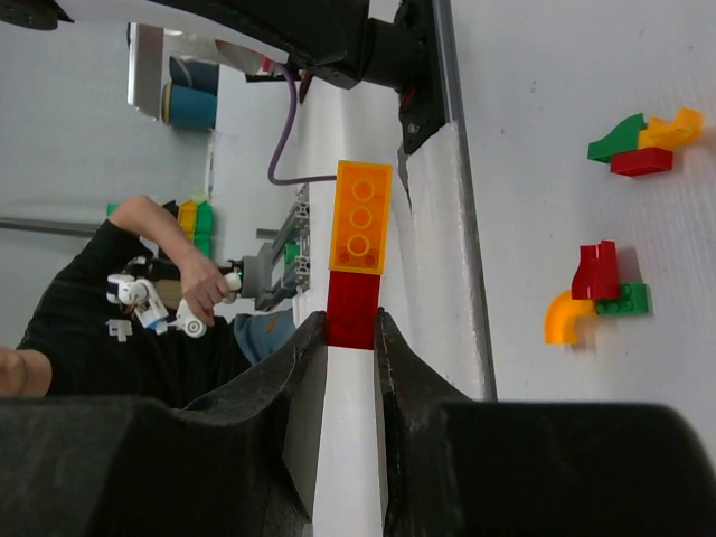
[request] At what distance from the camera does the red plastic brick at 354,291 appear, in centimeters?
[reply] 13.4
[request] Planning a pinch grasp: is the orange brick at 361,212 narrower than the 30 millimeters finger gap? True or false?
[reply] true
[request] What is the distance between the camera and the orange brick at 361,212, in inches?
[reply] 5.0
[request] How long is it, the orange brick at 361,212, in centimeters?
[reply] 3.1
